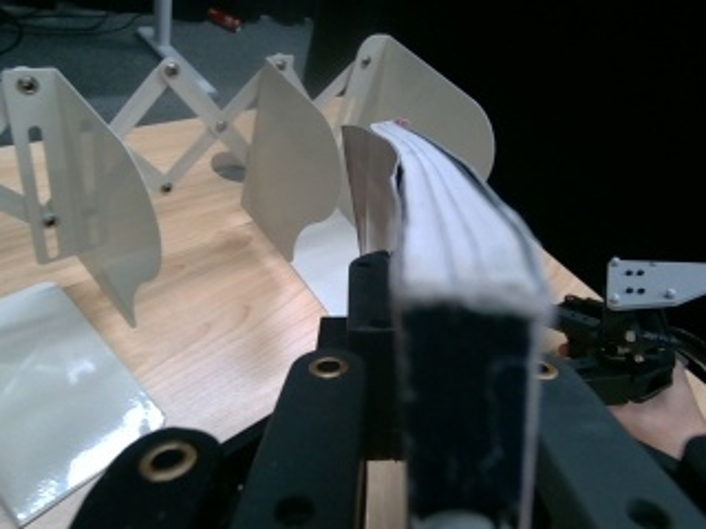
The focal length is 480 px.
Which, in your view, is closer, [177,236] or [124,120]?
[124,120]

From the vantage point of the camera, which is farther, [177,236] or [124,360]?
[177,236]

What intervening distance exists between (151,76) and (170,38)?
6.479 ft

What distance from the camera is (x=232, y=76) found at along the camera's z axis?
191.9cm

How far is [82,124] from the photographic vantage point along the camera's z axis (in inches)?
9.36

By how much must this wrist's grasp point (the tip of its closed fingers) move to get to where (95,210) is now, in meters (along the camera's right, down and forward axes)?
(-0.156, -0.038, 0.159)

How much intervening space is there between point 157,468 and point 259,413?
263 millimetres

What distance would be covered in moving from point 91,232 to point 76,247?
37 millimetres

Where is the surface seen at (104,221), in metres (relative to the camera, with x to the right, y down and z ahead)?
(-0.138, -0.024, 0.268)

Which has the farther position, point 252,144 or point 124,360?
point 252,144

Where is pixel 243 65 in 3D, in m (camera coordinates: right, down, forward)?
(-0.455, -0.835, 2.001)

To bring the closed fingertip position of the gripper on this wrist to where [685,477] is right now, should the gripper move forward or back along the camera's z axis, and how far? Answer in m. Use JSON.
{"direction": "back", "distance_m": 0.055}

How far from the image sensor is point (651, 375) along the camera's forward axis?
321 mm

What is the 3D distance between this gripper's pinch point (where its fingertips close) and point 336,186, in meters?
0.20

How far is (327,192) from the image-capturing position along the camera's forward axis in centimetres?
31.6

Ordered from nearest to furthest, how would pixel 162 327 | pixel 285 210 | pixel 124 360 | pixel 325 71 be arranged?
pixel 124 360 < pixel 162 327 < pixel 285 210 < pixel 325 71

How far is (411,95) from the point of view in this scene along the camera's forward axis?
1.205ft

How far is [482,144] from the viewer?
33.2cm

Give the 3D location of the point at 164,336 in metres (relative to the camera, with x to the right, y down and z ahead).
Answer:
(-0.128, 0.049, 0.327)

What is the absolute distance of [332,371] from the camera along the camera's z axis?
7.6 centimetres

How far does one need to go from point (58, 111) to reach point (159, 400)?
0.17 metres

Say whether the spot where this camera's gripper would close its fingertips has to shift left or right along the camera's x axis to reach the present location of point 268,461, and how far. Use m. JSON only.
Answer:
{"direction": "left", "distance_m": 0.021}

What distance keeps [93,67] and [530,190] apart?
148.2 cm

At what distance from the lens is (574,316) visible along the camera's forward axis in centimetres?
38.3

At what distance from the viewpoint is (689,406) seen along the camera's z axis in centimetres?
32.6

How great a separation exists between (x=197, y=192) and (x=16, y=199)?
0.563 ft

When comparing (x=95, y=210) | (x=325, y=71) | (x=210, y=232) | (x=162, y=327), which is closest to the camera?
(x=95, y=210)
